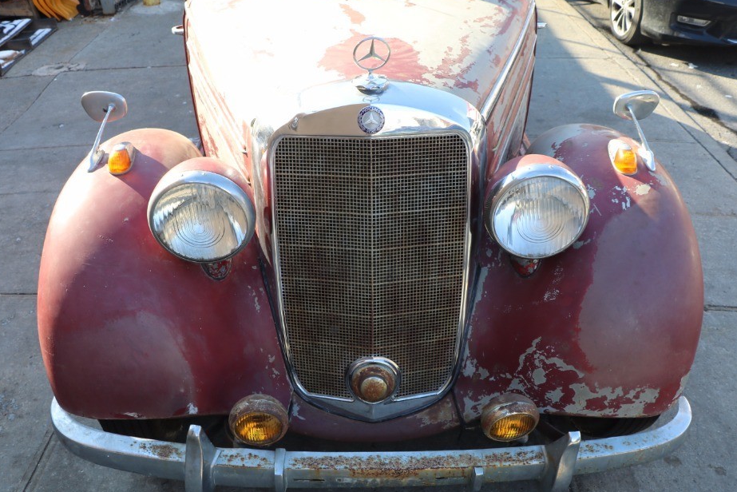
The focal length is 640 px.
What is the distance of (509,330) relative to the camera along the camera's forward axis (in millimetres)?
2104

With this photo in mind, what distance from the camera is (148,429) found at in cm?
222

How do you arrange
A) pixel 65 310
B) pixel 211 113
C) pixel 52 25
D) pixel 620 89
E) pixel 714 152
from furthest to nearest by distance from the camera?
pixel 52 25
pixel 620 89
pixel 714 152
pixel 211 113
pixel 65 310

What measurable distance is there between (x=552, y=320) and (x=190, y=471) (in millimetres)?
1192

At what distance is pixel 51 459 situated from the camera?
254 centimetres

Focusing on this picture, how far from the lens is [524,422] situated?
6.49ft

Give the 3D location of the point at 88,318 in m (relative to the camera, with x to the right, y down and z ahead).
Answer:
(-0.85, 0.22, 1.95)

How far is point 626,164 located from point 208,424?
1691mm

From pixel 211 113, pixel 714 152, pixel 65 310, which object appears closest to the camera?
pixel 65 310

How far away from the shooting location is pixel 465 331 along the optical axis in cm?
216

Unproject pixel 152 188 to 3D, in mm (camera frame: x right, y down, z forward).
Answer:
(-734, -194, 2165)

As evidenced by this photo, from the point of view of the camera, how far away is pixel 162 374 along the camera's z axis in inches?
77.4

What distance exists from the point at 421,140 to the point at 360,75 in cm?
34

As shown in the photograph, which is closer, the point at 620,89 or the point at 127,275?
the point at 127,275

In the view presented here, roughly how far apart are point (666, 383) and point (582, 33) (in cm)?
619

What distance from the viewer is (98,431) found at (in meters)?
1.97

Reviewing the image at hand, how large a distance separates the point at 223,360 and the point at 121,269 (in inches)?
16.7

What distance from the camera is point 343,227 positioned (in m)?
1.97

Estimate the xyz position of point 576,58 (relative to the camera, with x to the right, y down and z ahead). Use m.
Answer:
(2.14, -1.93, 6.59)

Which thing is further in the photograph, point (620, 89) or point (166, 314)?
point (620, 89)

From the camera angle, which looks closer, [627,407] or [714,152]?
[627,407]

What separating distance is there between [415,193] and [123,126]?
4028 millimetres

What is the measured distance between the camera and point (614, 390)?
201 cm
